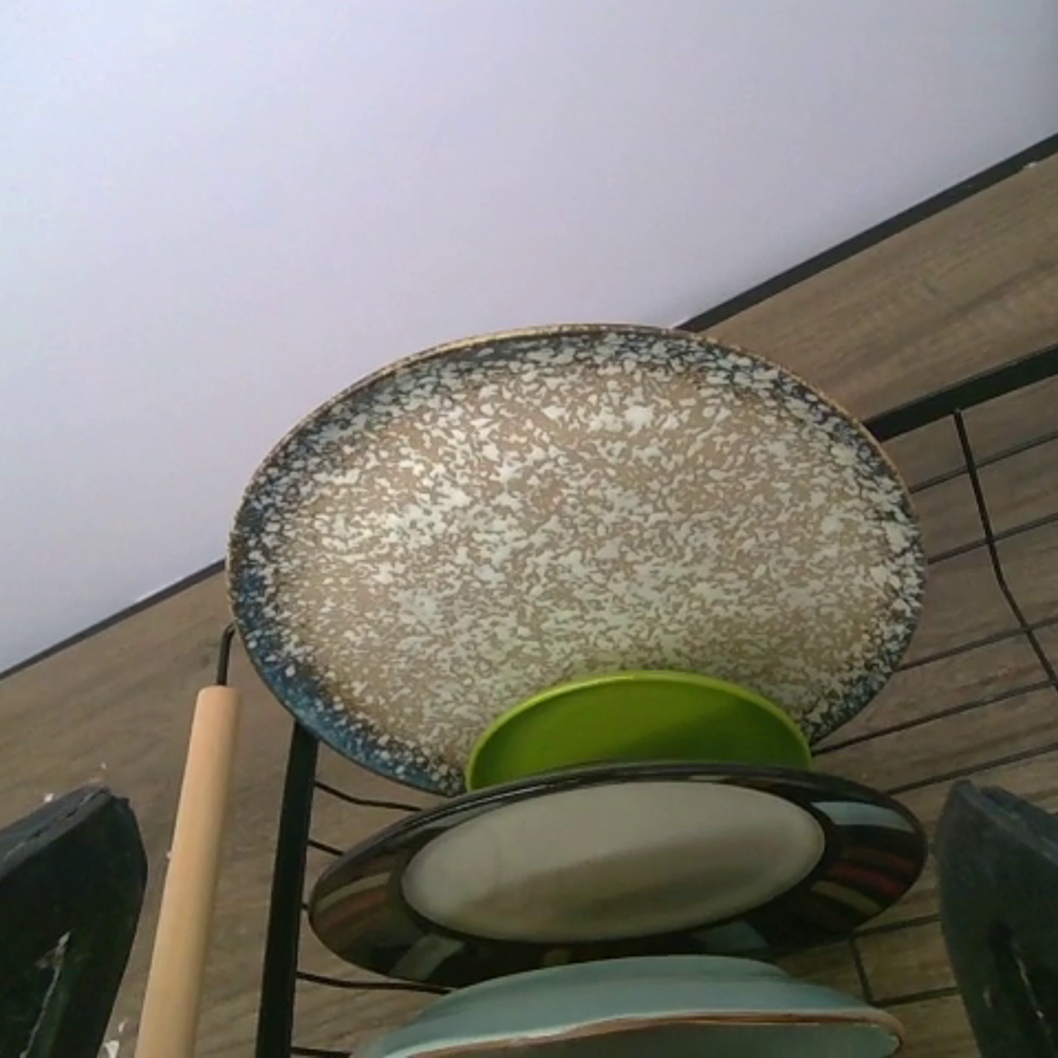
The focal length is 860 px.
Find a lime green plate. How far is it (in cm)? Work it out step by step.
Position in the image: (638, 717)
Edges: (483, 734), (787, 715)
Size in pixels = √((787 - 483)² + (734 - 715)²) = 305 px
Physical size ≈ 12.3 cm
Distance = focal length · physical size / size in pixels = 860 · 12.3 / 305 = 34.7 cm
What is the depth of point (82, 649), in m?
0.826
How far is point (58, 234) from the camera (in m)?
0.562
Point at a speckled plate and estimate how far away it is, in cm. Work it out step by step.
Position in the image: (523, 512)
Edges: (232, 599), (906, 500)
Size in pixels = √((906 - 232)² + (599 - 500)²) = 681 px
Physical size ≈ 25.4 cm
Distance = focal length · physical size / size in pixels = 860 · 25.4 / 681 = 32.1 cm
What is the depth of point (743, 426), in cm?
29.6
